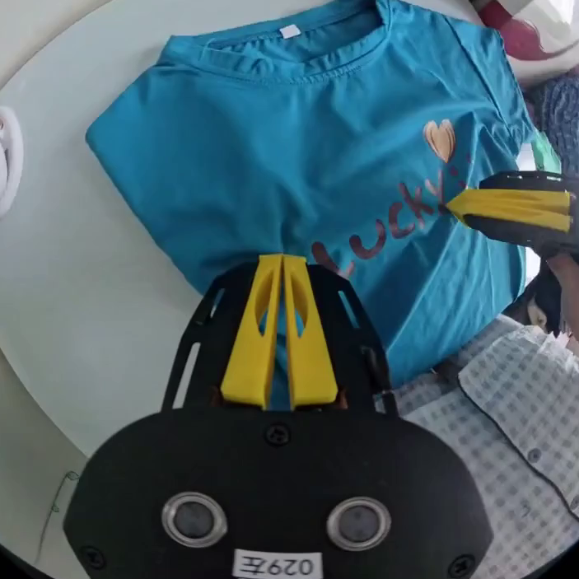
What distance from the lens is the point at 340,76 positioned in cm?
11.8

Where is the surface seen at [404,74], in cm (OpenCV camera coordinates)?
(10.0, -17.7, 12.4)

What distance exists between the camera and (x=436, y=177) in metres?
0.158

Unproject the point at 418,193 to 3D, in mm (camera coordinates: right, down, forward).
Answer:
(105, -74, 159)

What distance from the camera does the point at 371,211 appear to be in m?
0.154

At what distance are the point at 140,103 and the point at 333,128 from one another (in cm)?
13.0

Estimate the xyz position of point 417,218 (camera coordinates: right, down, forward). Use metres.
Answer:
(0.104, -0.055, 0.165)

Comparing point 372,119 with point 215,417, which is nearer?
point 215,417

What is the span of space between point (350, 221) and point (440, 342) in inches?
7.01

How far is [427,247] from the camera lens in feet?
0.576

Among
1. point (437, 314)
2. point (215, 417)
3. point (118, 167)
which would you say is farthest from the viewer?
point (437, 314)

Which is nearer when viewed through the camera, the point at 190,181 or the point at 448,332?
the point at 190,181

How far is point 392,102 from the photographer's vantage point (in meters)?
0.131

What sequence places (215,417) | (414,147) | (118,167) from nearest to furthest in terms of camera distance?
(215,417)
(118,167)
(414,147)

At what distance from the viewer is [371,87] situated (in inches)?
4.95

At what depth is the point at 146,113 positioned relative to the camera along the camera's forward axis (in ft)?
0.324

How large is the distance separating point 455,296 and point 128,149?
0.305m

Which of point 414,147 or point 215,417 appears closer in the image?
point 215,417

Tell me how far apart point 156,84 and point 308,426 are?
0.187 m

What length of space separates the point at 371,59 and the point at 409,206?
0.125 m

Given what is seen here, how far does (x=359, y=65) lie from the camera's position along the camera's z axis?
0.116 m

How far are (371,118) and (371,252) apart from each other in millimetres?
102

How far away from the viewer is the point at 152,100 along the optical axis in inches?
3.81
